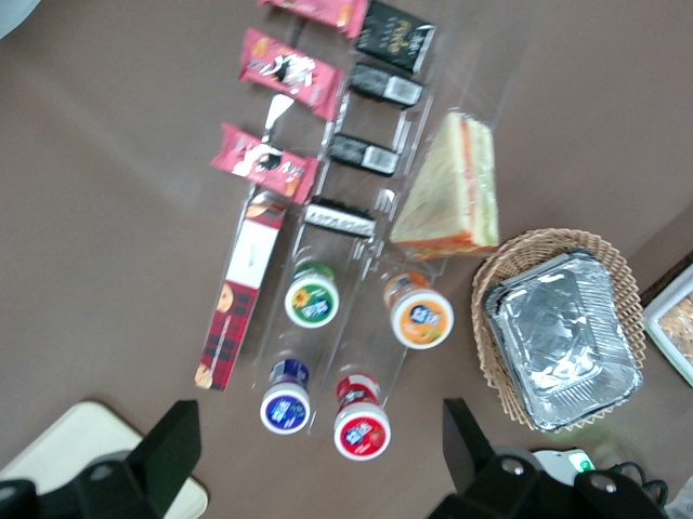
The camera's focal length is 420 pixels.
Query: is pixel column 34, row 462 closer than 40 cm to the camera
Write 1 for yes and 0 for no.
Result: 0
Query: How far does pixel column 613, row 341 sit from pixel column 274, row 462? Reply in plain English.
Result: Pixel column 613, row 341 lies at a distance from pixel column 274, row 462 of about 54 cm.
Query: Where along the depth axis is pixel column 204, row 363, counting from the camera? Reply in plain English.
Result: From where the picture was taken, pixel column 204, row 363 is about 50 cm away.
